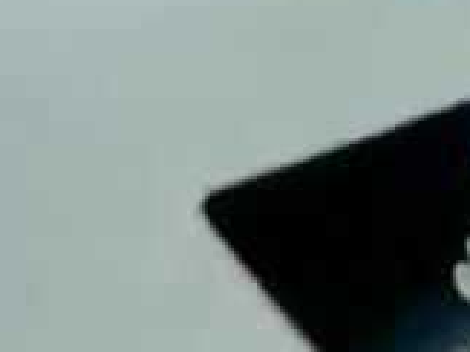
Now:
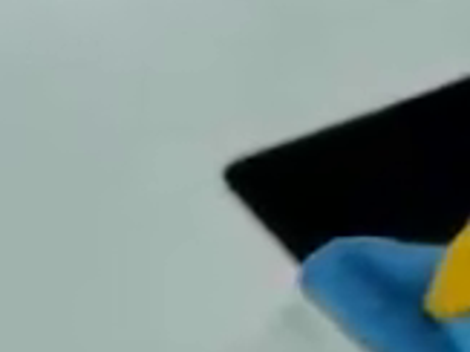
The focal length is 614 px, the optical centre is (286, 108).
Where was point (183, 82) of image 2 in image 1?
[167, 104]
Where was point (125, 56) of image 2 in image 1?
[110, 75]
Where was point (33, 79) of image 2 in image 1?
[15, 98]
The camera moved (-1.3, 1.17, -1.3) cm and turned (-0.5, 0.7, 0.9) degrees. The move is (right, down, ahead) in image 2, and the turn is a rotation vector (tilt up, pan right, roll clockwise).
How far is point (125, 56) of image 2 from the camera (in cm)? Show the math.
Match in image 1: (110, 75)
Lens distortion: too large to triangulate
Estimated depth: about 40.8 cm
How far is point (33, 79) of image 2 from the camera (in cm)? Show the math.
Match in image 1: (15, 98)
Lens distortion: too large to triangulate
Estimated depth: about 37.3 cm
